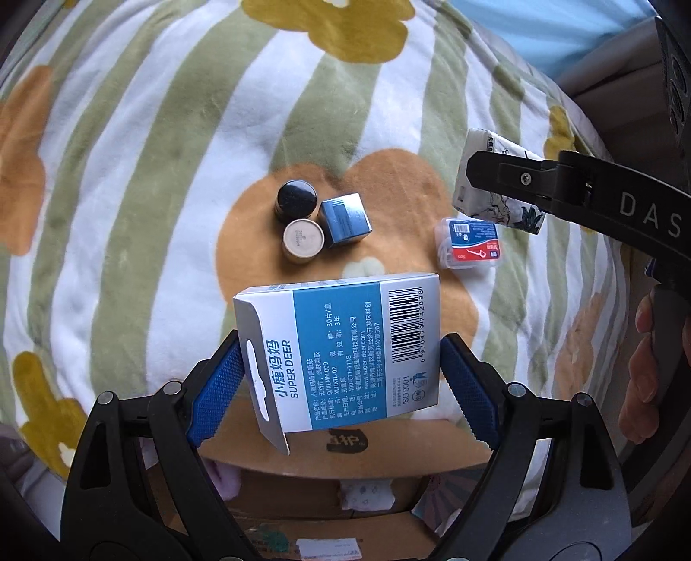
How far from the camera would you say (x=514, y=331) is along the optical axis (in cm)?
30.6

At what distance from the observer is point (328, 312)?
0.095 metres

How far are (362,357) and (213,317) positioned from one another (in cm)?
17.7

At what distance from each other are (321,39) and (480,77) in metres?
0.294

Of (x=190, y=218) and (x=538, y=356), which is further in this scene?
(x=538, y=356)

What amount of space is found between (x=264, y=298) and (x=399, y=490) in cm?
33.0

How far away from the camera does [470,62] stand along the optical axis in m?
0.336

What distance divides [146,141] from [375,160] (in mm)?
251

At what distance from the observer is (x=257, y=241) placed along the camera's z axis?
238mm

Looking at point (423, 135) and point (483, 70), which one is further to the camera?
point (483, 70)

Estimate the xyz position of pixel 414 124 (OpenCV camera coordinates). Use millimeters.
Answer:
(84, -174, 282)

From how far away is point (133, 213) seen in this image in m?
0.198

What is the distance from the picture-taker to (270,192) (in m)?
0.242

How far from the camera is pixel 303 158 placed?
0.247 meters

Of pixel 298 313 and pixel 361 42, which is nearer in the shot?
pixel 298 313

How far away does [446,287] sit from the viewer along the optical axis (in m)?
0.284

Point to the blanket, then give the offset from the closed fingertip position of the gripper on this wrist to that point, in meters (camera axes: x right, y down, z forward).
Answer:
(172, 151), offset (-0.175, -0.152, 0.079)

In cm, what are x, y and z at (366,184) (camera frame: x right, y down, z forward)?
(2.1, -8.5, 26.5)

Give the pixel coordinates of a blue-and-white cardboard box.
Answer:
(341, 352)
